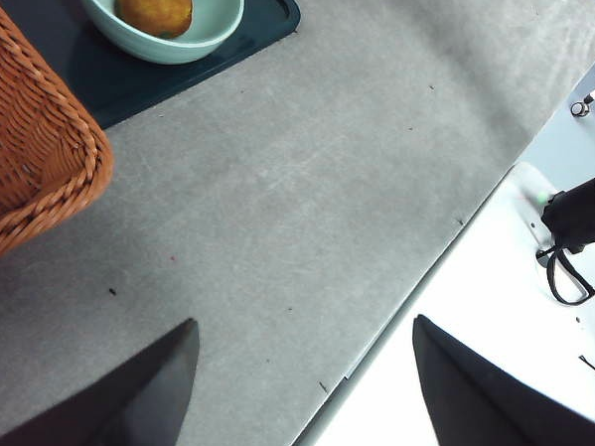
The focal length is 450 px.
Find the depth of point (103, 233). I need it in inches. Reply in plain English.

The distance between the camera and point (103, 233) comes out to 11.9 inches.

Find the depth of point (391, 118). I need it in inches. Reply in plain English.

The distance between the camera and point (391, 118) comes out to 17.9 inches.

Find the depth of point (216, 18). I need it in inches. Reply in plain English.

The distance between the camera and point (216, 18) comes out to 14.4 inches.

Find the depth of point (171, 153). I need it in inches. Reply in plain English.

The distance between the camera and point (171, 153) comes out to 13.5 inches.

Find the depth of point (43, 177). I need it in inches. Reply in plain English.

The distance between the camera and point (43, 177) comes out to 11.2 inches.

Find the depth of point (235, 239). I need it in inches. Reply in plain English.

The distance between the camera and point (235, 239) comes out to 13.4 inches.

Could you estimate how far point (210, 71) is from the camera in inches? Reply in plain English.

Seen from the camera, point (210, 71) lies at a depth of 14.9 inches.

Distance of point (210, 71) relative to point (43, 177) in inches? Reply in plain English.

Between point (43, 177) and point (210, 71), the distance is 6.3 inches.

